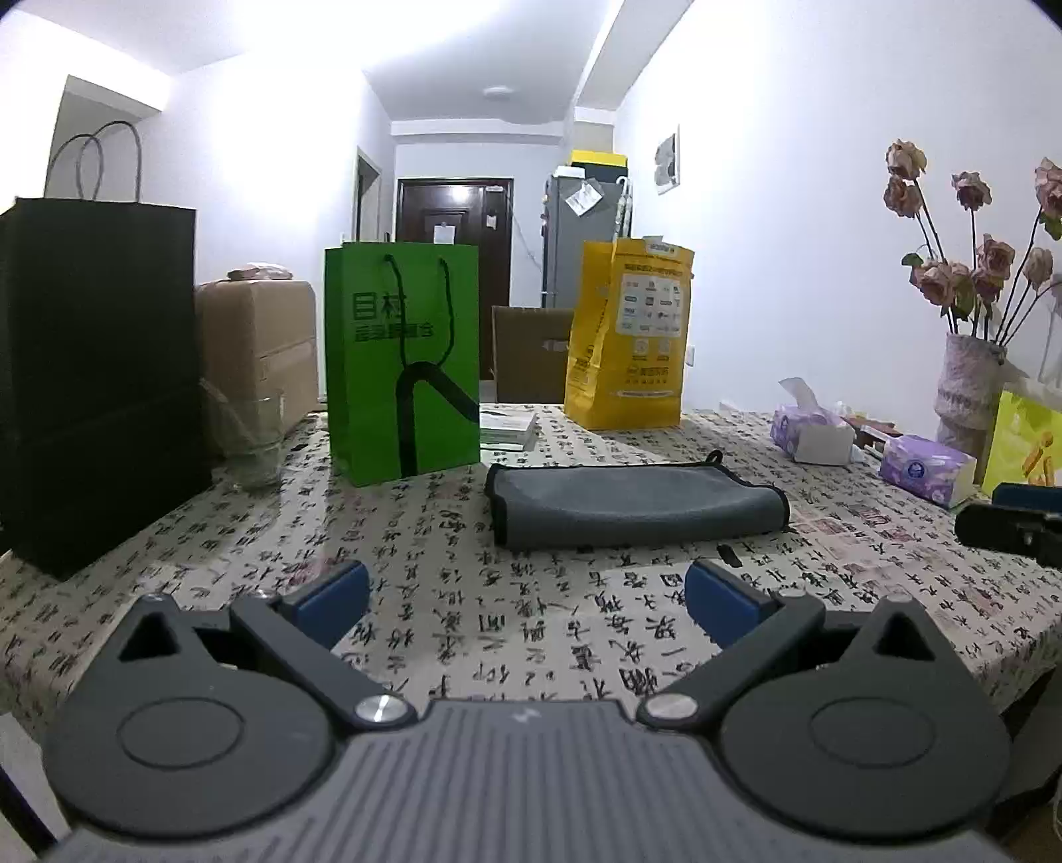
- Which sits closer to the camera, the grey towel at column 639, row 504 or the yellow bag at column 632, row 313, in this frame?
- the grey towel
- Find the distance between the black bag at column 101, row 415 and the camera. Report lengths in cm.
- 32.4 centimeters
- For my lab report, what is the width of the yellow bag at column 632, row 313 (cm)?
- 19.1 centimeters
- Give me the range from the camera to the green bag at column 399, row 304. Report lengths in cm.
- 51.4 centimeters
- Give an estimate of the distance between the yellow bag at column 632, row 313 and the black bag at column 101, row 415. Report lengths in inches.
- 27.4 inches
